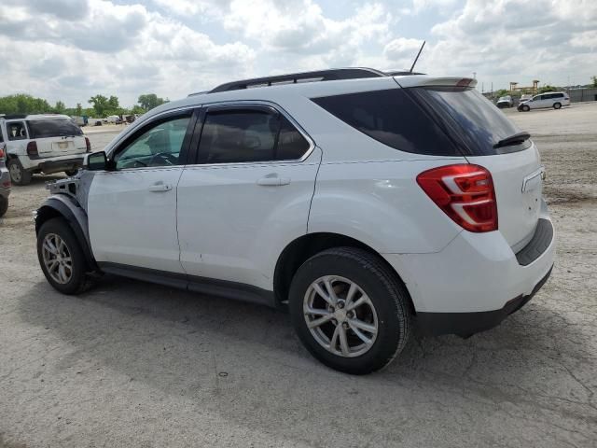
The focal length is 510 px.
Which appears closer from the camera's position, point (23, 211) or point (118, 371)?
point (118, 371)

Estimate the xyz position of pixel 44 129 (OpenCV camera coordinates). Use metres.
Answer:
(-6.63, -2.47, 13.29)

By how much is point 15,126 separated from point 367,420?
44.9 feet

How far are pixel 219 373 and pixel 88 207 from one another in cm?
219

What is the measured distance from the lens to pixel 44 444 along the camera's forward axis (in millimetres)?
2699

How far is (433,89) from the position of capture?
9.98 feet

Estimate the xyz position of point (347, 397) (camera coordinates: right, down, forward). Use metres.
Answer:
(0.29, 1.01, 2.98)

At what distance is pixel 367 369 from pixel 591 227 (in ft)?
14.2

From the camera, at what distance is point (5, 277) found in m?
5.70

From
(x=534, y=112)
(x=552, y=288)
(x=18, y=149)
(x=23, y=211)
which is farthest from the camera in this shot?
(x=534, y=112)

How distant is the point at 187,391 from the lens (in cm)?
313

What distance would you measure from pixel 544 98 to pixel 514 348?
5228cm

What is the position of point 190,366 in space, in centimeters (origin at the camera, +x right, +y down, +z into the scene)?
(-73, 96, 345)

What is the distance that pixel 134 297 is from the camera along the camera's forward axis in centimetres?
488

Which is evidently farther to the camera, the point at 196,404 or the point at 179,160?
the point at 179,160

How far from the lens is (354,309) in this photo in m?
3.10

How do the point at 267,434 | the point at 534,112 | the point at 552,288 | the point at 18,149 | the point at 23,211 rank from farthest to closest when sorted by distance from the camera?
the point at 534,112
the point at 18,149
the point at 23,211
the point at 552,288
the point at 267,434

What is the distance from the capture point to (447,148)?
2.80 m

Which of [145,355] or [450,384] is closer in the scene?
[450,384]

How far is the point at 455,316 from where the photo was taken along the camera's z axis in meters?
2.81

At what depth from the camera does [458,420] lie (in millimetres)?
2689

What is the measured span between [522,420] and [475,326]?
0.52 meters

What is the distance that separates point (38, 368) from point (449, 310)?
2.77m
